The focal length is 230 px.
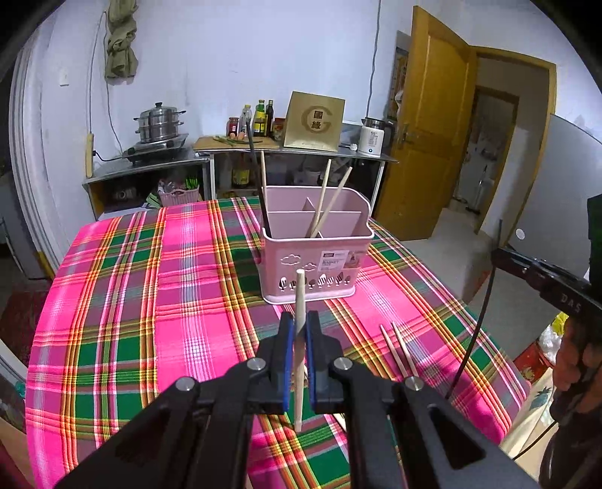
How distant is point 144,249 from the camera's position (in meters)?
0.382

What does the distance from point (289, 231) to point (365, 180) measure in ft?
4.710

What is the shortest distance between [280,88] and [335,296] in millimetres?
1479

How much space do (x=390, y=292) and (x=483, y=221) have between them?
119.56 inches

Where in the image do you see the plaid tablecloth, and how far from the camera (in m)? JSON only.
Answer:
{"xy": [149, 301], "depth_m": 0.293}

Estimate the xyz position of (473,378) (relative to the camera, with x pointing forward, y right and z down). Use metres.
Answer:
(0.234, 0.260, 0.178)

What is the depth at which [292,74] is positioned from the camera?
46.24 inches

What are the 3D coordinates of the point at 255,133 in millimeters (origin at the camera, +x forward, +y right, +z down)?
(1335, -277, -815)

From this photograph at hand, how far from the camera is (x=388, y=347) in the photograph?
283 millimetres

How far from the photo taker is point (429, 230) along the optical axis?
1.979 meters

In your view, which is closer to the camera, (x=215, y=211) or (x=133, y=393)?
(x=133, y=393)

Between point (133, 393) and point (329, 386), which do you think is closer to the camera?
point (329, 386)

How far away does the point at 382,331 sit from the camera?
30.2cm

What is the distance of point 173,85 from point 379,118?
1.527m

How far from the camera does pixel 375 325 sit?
310mm

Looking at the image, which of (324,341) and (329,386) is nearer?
(329,386)

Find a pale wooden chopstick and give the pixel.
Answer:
[299, 301]

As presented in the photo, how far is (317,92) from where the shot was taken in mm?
1297

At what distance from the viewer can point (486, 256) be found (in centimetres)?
197.2
